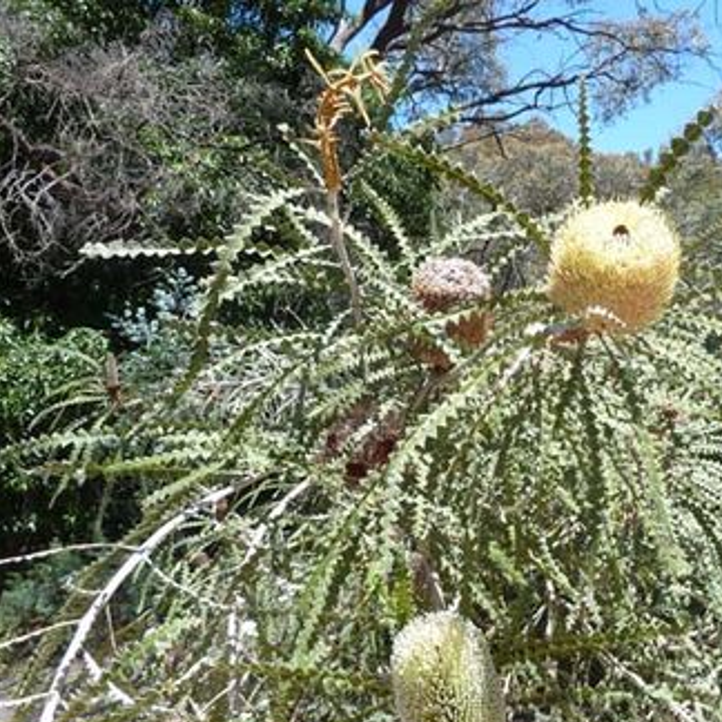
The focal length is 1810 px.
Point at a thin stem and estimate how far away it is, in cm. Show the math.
Location: (344, 257)
Endpoints: (328, 190), (359, 326)
Size in pixels = sqrt((359 - 328)^2 + (326 - 190)^2) = 139 px
Real size ≈ 11.1 cm
Distance = focal length * real size / size in pixels = 1810 * 11.1 / 139 = 144.5 cm
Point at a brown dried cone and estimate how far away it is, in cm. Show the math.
Location: (449, 297)
Endpoints: (449, 368), (453, 259)
Size in pixels = sqrt((453 - 449)^2 + (368 - 259)^2) = 109 px
Real size ≈ 8.9 cm
Distance = focal length * real size / size in pixels = 1810 * 8.9 / 109 = 147.8 cm
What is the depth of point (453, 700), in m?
1.389
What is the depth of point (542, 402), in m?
1.449
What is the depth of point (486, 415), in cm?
141.8
